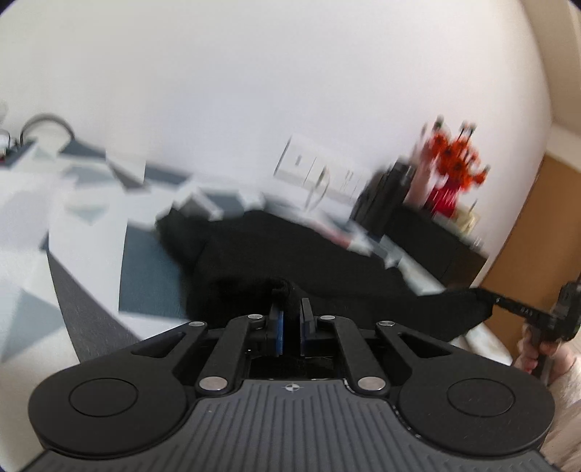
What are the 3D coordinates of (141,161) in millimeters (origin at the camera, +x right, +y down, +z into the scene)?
(-277, -149, 434)

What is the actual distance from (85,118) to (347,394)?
551mm

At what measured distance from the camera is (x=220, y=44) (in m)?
0.40

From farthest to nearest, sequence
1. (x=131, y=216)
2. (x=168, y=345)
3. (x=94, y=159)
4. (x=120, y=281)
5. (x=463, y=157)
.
1. (x=463, y=157)
2. (x=94, y=159)
3. (x=131, y=216)
4. (x=120, y=281)
5. (x=168, y=345)

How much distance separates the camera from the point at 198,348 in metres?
0.08

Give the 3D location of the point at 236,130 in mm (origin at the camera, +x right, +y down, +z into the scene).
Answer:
(-107, -218, 497)

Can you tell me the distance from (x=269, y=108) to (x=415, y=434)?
558 mm

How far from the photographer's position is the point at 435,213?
0.70 m

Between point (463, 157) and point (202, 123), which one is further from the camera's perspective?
point (463, 157)

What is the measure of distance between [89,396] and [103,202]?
28.2 cm

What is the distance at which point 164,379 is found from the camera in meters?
0.06

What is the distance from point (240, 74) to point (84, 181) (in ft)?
1.12

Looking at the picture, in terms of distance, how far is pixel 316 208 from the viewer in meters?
0.67

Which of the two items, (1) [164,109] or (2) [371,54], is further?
(2) [371,54]

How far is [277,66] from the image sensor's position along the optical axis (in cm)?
46.3

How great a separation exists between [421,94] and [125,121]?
0.75m

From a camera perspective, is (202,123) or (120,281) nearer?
(120,281)

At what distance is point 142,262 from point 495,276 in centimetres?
182.2

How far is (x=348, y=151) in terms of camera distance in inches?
24.77

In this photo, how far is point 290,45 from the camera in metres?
0.45

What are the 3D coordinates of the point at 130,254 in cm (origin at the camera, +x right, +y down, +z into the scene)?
(-14.1, 1.2, 20.9)

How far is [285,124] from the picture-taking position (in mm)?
533

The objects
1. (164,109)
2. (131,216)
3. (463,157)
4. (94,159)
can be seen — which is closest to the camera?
(131,216)
